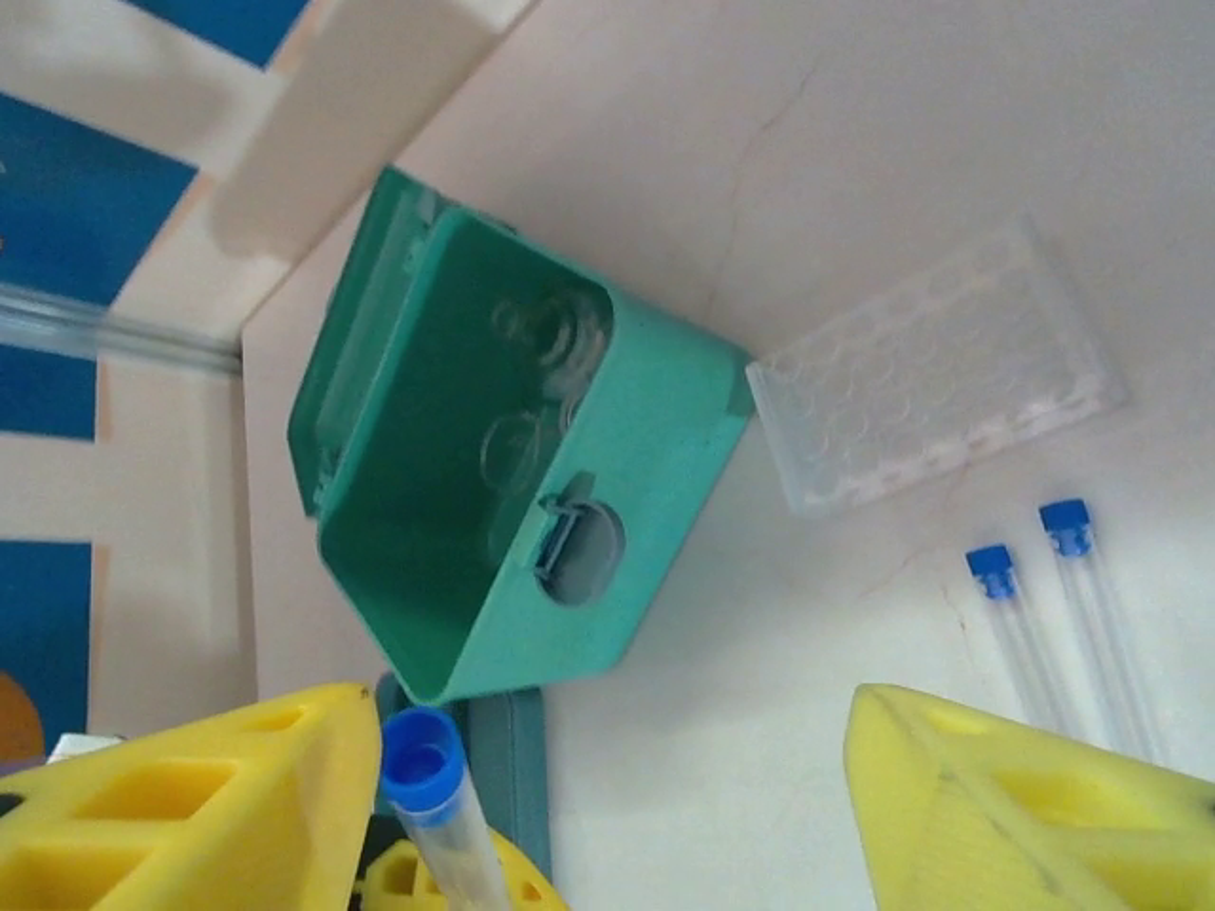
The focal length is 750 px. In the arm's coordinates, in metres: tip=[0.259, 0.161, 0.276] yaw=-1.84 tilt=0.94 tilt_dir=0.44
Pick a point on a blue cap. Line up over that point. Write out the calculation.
Blue cap: at (1065, 520)
Going straight down, the gripper lands at: (1065, 639)
Gap right in the picture: about 0.006 m
Gap up in the picture: about 0.044 m
Picture right, in the arm's axes = (cos(yaw), sin(yaw)) = (cos(-1.84), sin(-1.84)) = (-0.266, -0.964)
Picture up, in the arm's axes = (-sin(yaw), cos(yaw)) = (0.964, -0.266)
Move = gap right * picture right + gap up * picture up = 0.006 * (-0.266, -0.964) + 0.044 * (0.964, -0.266) = (0.041, -0.017) m
New position = tip + move = (0.259, 0.161) + (0.041, -0.017) = (0.300, 0.144) m
Distance to move = sqrt(0.041^2 + (-0.017)^2) = 0.044 m
Already lined up (within 0.02 m)? 0.044 >= 0.02, so no
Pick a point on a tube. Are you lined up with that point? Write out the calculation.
Tube: at (428, 788)
Going straight down, the gripper lands at: (1065, 639)
Gap right in the picture: about -0.049 m
Gap up in the picture: about -0.018 m
Picture right, in the arm's axes = (cos(yaw), sin(yaw)) = (cos(-1.84), sin(-1.84)) = (-0.266, -0.964)
Picture up, in the arm's axes = (-sin(yaw), cos(yaw)) = (0.964, -0.266)
Move = gap right * picture right + gap up * picture up = -0.049 * (-0.266, -0.964) + (-0.018) * (0.964, -0.266) = (-0.004, 0.052) m
New position = tip + move = (0.259, 0.161) + (-0.004, 0.052) = (0.255, 0.213) m
Distance to move = sqrt((-0.004)^2 + 0.052^2) = 0.052 m
Lined up (within 0.02 m)? 0.052 >= 0.02, so no
